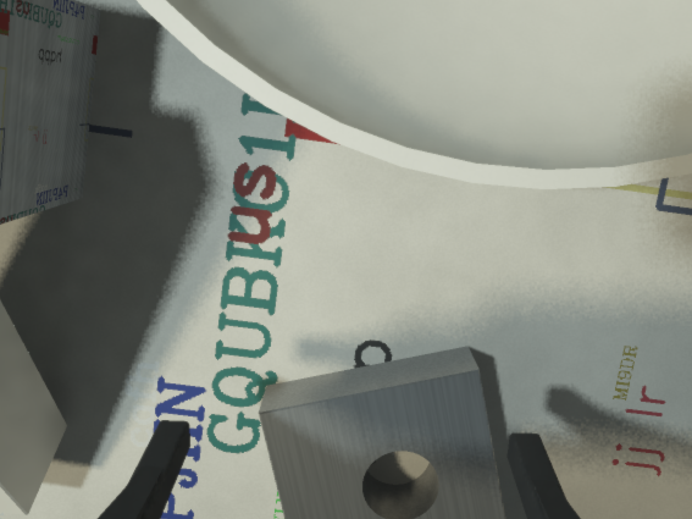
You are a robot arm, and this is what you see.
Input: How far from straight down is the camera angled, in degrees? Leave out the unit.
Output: 14
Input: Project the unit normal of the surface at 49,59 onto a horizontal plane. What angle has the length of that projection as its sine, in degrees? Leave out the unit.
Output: 90
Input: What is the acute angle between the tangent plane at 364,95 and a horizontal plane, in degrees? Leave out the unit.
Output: 56
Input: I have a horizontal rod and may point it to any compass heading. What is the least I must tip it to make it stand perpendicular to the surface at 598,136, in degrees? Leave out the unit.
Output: 28
